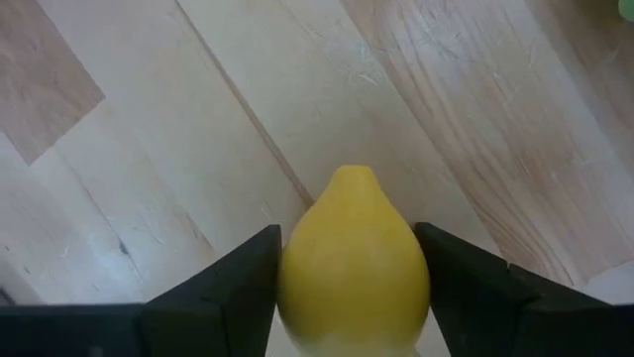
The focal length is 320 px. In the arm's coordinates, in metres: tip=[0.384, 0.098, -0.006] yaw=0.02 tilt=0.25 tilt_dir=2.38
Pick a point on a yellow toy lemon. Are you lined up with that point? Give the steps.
Yellow toy lemon: at (353, 294)
Going straight down, the gripper lands at: (349, 235)
Gap right in the picture: about 0.003 m
Gap up in the picture: about -0.002 m
Picture right, in the arm's axes = (cos(yaw), sin(yaw)) = (cos(0.02), sin(0.02)) = (1.000, 0.020)
Picture up, in the arm's axes = (-sin(yaw), cos(yaw)) = (-0.020, 1.000)
Move = gap right * picture right + gap up * picture up = 0.003 * (1.000, 0.020) + (-0.002) * (-0.020, 1.000) = (0.003, -0.002) m
Goal = tip + move = (0.384, 0.098) + (0.003, -0.002) = (0.387, 0.096) m
Length of the move = sqrt(0.003^2 + (-0.002)^2) = 0.004 m
Lined up (within 0.02 m)? 0.004 < 0.02, so yes
